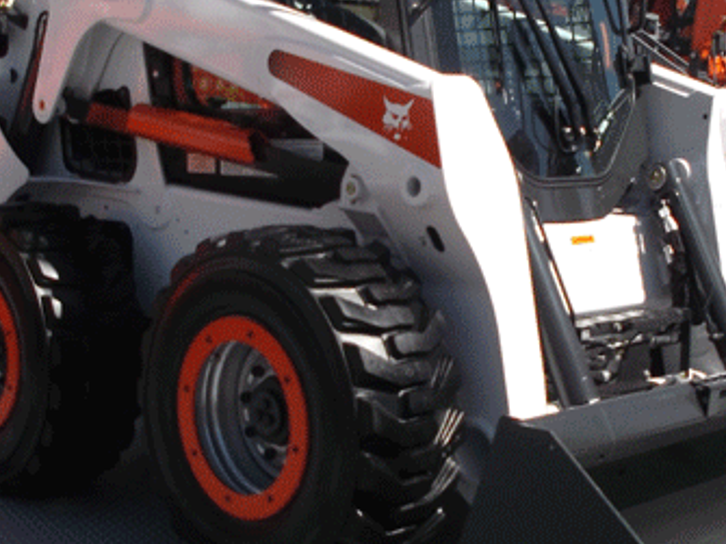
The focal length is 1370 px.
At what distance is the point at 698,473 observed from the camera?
351cm

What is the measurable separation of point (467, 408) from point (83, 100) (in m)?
1.89

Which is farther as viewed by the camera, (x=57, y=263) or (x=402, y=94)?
(x=57, y=263)

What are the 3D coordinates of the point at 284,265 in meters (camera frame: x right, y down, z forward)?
(-0.19, -0.02, 3.41)

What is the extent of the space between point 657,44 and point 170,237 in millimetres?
1812

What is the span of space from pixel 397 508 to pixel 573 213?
125cm

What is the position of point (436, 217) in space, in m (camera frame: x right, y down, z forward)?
(0.19, -0.14, 3.49)

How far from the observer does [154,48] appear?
448cm

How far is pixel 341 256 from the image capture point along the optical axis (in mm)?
3452

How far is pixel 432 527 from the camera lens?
3.43 m

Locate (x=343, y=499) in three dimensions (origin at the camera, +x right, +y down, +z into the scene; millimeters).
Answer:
(-46, 543, 3286)

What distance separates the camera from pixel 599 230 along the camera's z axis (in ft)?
13.8

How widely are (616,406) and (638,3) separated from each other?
2.08 metres

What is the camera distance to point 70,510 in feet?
14.6

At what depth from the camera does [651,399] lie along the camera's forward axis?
3.08 metres

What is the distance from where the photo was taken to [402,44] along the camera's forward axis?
12.7ft

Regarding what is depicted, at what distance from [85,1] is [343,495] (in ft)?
6.56

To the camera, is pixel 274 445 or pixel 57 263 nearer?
pixel 274 445

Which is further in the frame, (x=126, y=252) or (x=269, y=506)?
(x=126, y=252)

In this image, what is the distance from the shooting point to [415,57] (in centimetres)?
384

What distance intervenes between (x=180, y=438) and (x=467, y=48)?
1404 mm
